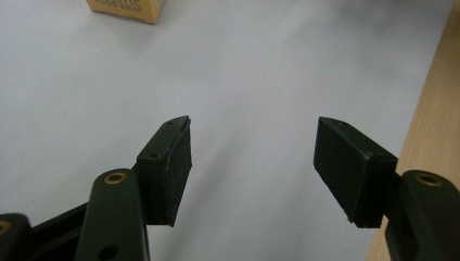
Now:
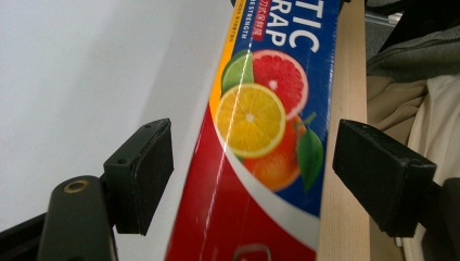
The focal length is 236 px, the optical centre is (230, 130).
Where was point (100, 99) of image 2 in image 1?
[199, 39]
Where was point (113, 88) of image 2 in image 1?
[215, 34]
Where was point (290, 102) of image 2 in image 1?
moved
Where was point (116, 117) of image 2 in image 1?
[209, 62]
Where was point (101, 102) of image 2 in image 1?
[199, 42]
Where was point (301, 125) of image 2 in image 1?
moved
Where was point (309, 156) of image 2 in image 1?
moved
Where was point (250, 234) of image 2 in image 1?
moved
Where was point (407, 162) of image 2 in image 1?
on the gripper
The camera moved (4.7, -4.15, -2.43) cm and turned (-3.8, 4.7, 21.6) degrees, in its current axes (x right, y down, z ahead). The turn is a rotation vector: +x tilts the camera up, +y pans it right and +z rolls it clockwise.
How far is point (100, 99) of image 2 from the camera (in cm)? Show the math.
Same point in image 1: (199, 39)
Lens distortion: small
Corrected for the turn = (199, 39) rotated by (3.8, -4.7, -21.6) degrees = (142, 41)
Disparity in y = 41 − 99 = -58 px
Pixels from centre = 41 − 130 = -89 px
Depth = (focal length × move down − pixels from centre × move ahead) / disparity = (236 × (-4.15) − (-89) × (-2.43)) / (-58) = (-979.4 − 216.27) / (-58) = -1195.67 / (-58) = 20.6 cm
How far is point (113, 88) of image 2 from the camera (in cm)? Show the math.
Same point in image 1: (215, 34)
Lens distortion: small
Corrected for the turn = (215, 34) rotated by (3.8, -4.7, -21.6) degrees = (156, 31)
Disparity in y = 31 − 88 = -57 px
Pixels from centre = 31 − 130 = -99 px
Depth = (focal length × move down − pixels from centre × move ahead) / disparity = (236 × (-4.15) − (-99) × (-2.43)) / (-57) = (-979.4 − 240.57) / (-57) = -1219.97 / (-57) = 21.4 cm
